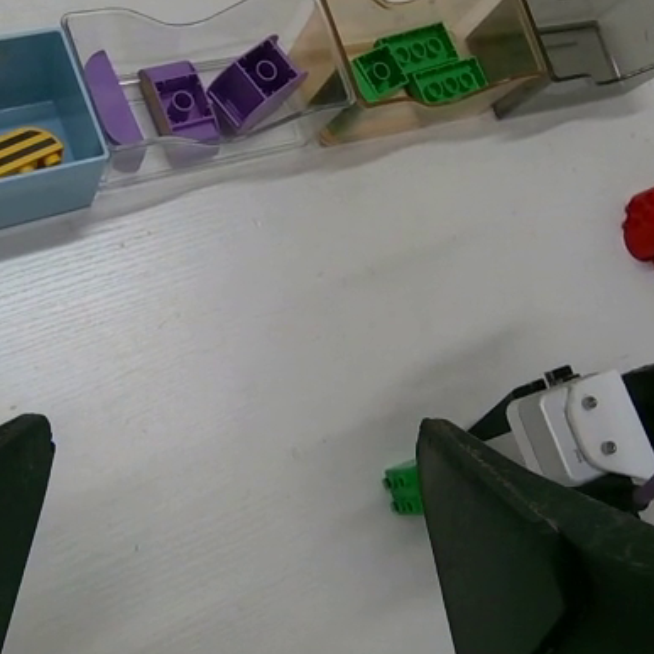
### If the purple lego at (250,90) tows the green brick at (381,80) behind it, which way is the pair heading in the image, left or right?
left

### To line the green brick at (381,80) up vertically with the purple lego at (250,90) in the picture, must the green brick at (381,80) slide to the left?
yes

